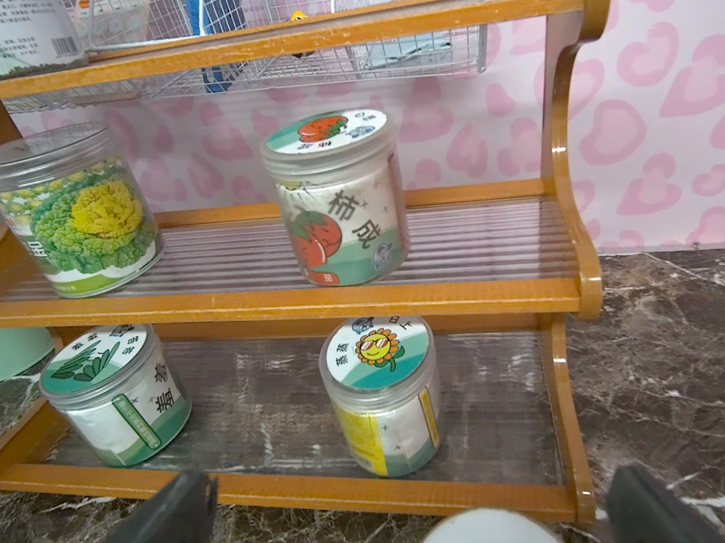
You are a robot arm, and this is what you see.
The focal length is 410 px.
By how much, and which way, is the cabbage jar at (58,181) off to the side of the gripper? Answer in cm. left: 23.2 cm
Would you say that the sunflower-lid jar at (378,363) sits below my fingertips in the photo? no
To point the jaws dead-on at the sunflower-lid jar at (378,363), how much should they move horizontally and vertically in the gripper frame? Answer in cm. left: 2.0 cm, then down: 10.1 cm
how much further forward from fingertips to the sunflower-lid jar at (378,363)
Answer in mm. 164 mm
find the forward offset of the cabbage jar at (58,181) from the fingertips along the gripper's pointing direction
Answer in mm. 202 mm
